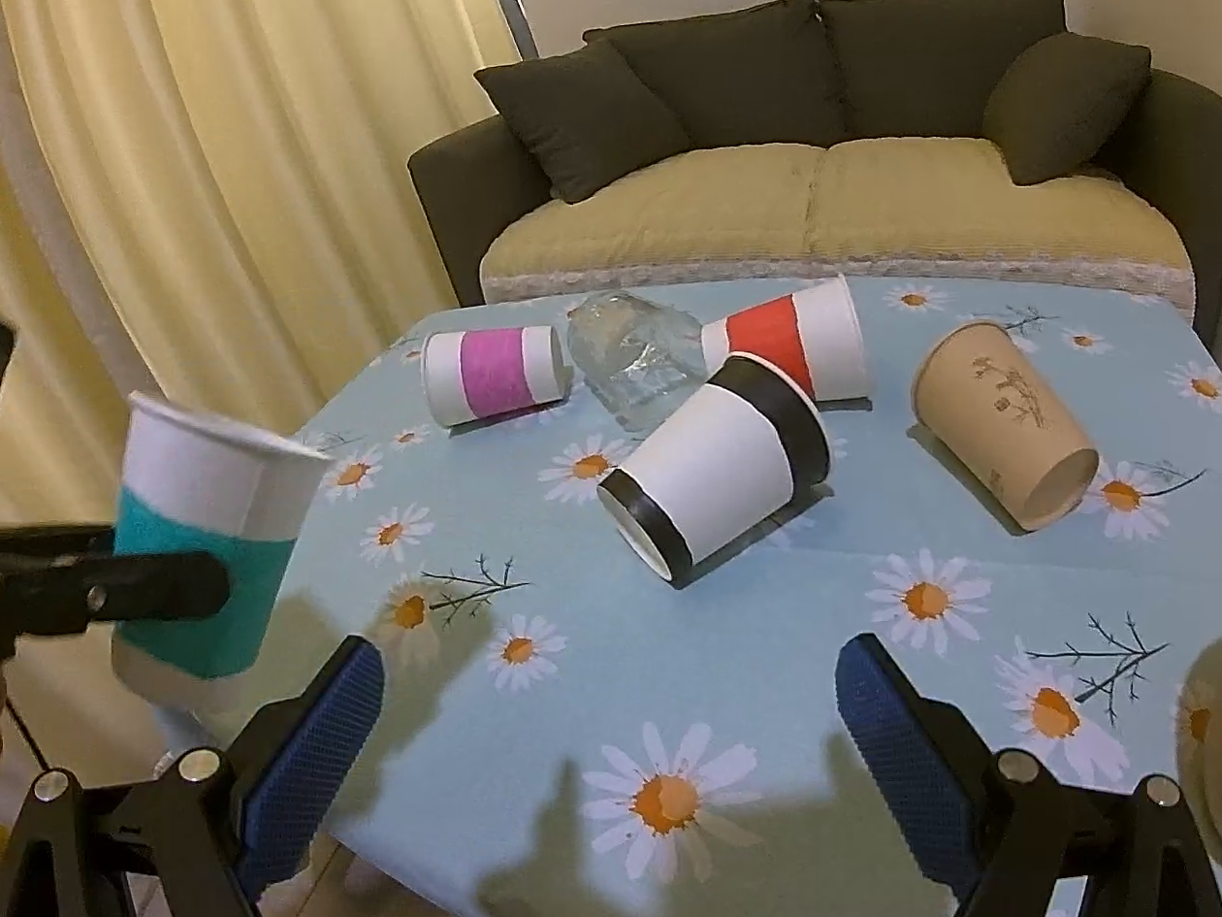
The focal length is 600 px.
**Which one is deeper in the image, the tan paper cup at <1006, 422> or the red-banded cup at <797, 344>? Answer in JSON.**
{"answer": "red-banded cup"}

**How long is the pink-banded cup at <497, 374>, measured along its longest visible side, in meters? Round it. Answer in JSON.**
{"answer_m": 0.10}

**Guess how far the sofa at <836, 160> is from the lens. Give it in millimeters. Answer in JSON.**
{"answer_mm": 880}

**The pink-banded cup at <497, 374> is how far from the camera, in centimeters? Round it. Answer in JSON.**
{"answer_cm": 40}

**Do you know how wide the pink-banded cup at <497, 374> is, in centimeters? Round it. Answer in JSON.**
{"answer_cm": 6}

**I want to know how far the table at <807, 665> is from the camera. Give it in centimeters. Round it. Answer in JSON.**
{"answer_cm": 22}

